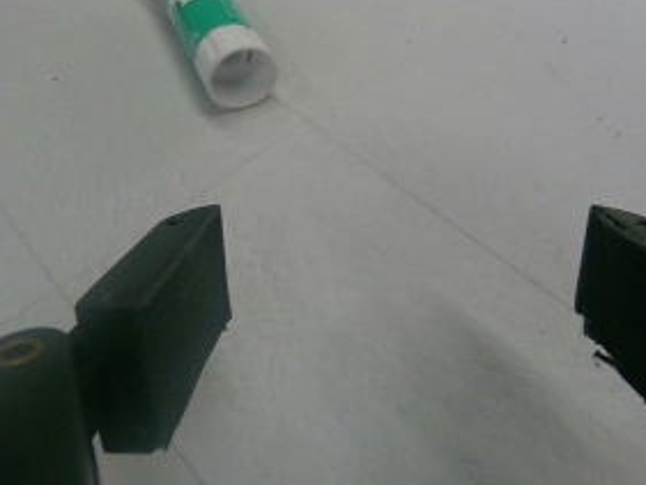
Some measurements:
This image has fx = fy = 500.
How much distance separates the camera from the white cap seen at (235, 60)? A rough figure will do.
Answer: 16 centimeters
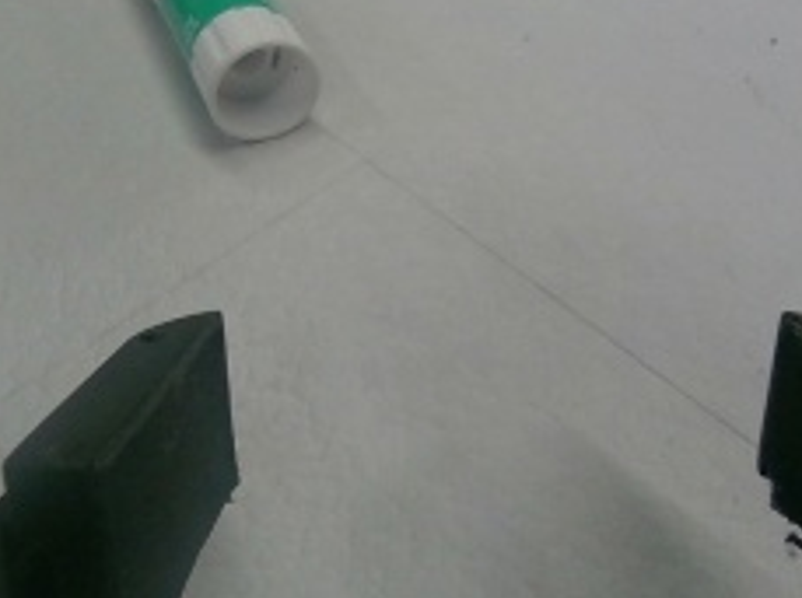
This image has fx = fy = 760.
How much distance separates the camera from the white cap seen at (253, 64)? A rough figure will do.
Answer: 16 centimeters
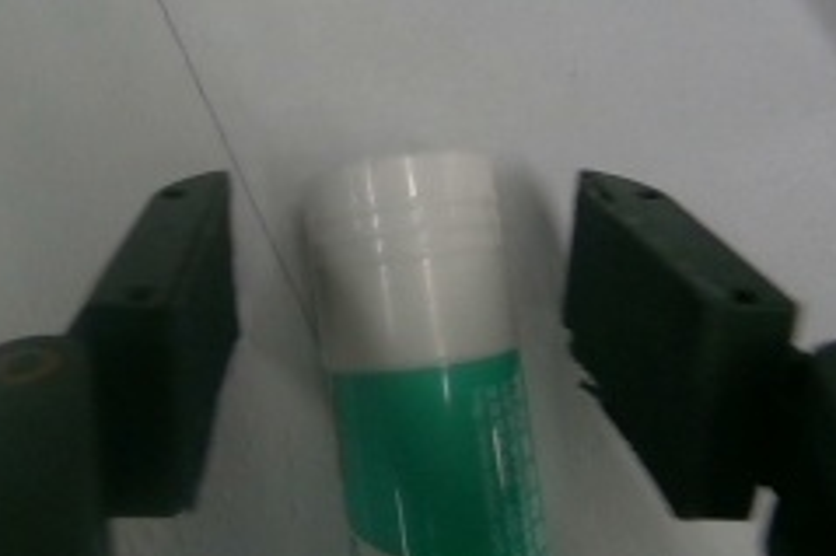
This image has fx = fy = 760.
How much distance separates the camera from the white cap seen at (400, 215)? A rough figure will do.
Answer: 9 centimeters
